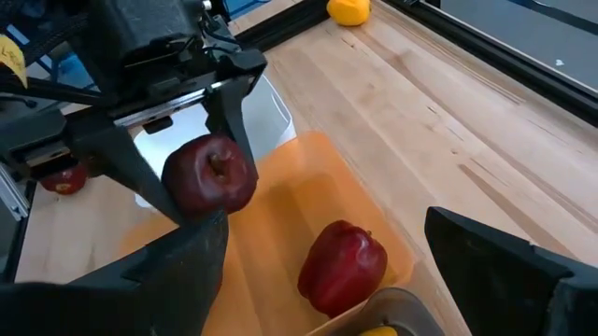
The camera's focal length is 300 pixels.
Is the dark red apple @ (208, 174) leftwards compared to the claw? (Y/N)

Y

Estimate how far from the lens the dark red apple @ (208, 174) is.

200 millimeters or so.

